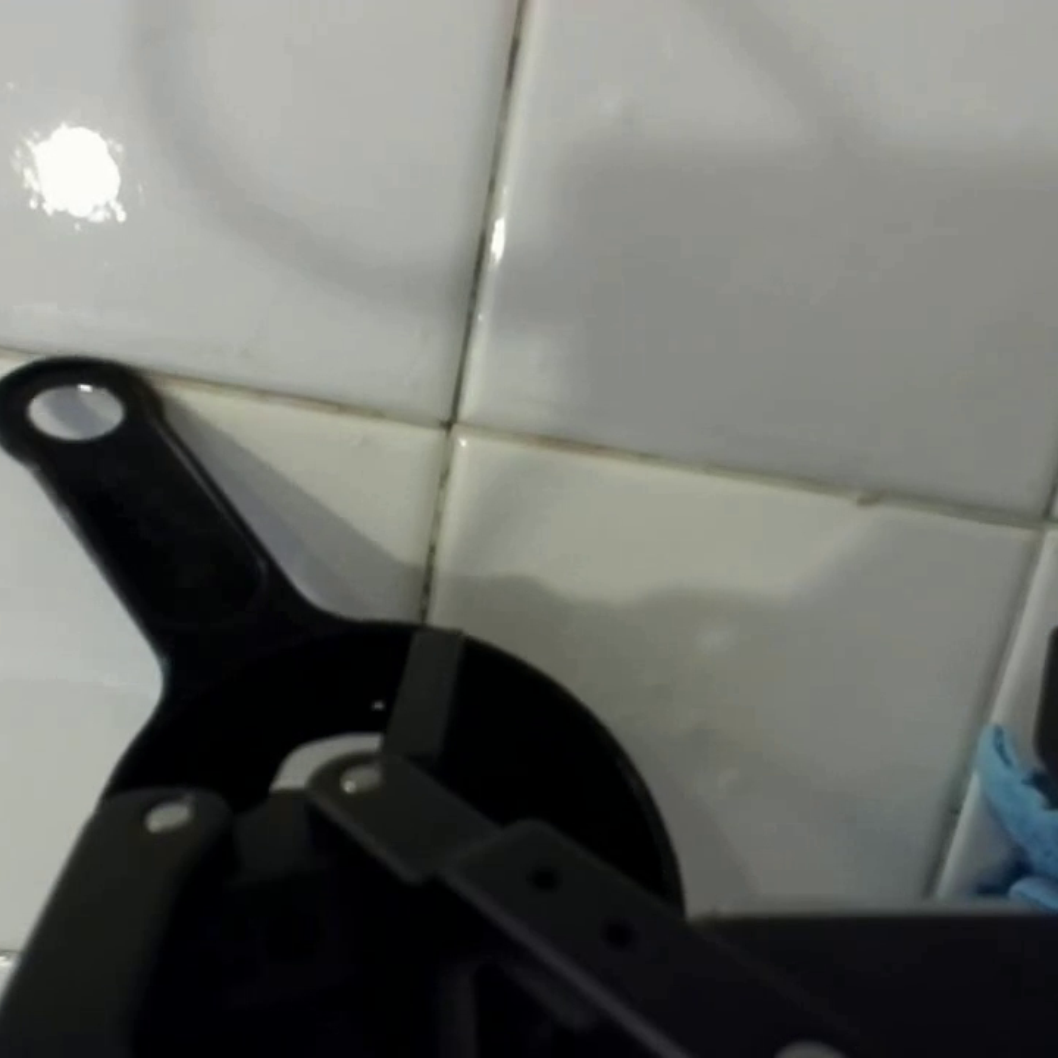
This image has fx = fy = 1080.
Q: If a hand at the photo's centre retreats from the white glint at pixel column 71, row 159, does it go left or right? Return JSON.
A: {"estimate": "right"}
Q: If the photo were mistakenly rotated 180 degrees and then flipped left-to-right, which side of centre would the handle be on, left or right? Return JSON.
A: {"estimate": "left"}
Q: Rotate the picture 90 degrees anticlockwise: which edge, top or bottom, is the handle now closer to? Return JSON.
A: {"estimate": "bottom"}
